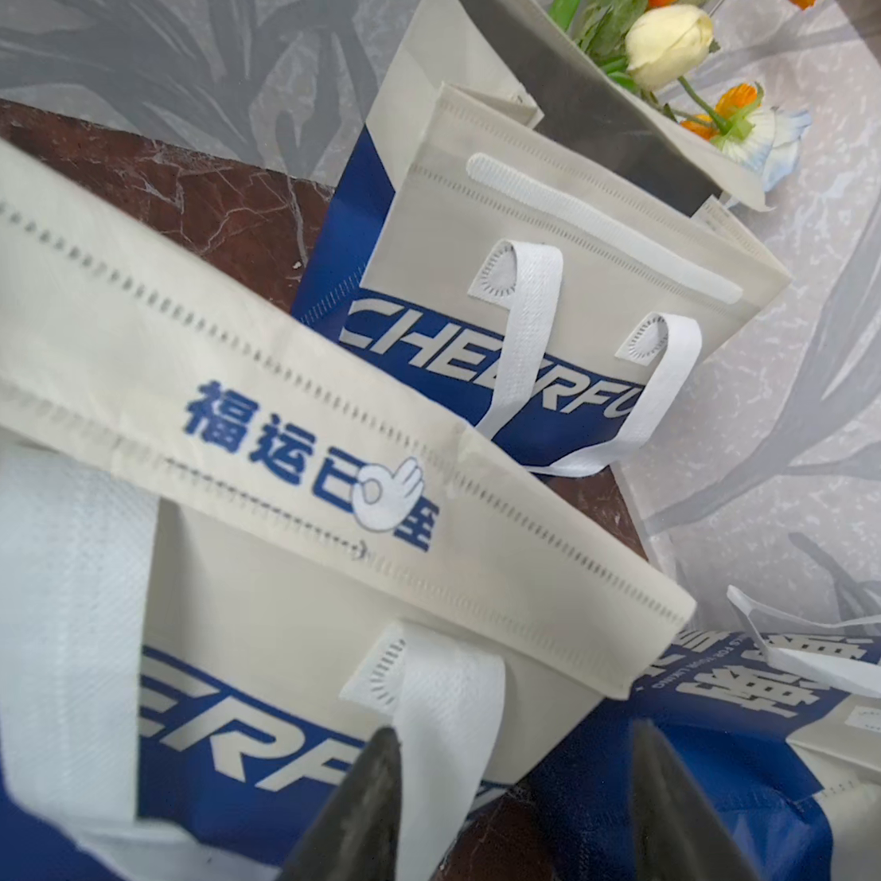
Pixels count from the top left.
State the distance between the gripper fingertips and the white handle seen at (x=66, y=536).
(A) 4.8 centimetres
(B) 9.1 centimetres
(C) 2.6 centimetres
(B) 9.1 centimetres

In the gripper's own frame, what is the left/right and up/down move toward the takeout bag seen at (x=539, y=265)?
(A) 0.9 centimetres right, then 5.0 centimetres down
(B) 0.9 centimetres right, then 5.0 centimetres up
(B) 0.9 centimetres right, then 5.0 centimetres up

would 38 centimetres of forward travel leave the gripper short of the takeout bag seen at (x=539, y=265)
(A) Yes
(B) No
(B) No

